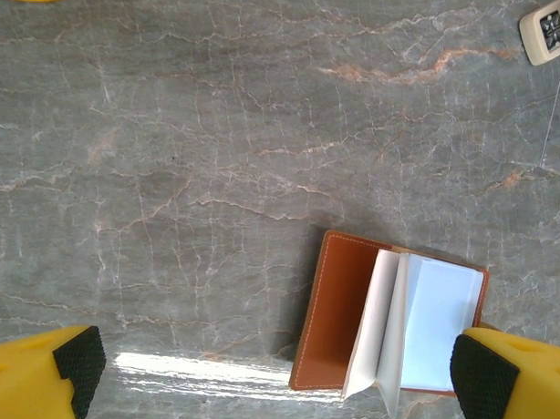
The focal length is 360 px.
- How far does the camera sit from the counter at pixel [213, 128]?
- 219 millimetres.
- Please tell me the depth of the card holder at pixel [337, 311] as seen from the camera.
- 240 millimetres.
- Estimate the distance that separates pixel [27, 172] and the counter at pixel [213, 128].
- 105 millimetres.
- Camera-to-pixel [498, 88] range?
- 284 millimetres.
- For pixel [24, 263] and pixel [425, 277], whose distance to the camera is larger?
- Pixel [425, 277].
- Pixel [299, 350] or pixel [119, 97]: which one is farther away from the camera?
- Pixel [299, 350].
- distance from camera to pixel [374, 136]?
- 253 millimetres.
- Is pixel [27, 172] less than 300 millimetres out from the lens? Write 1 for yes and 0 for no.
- 1
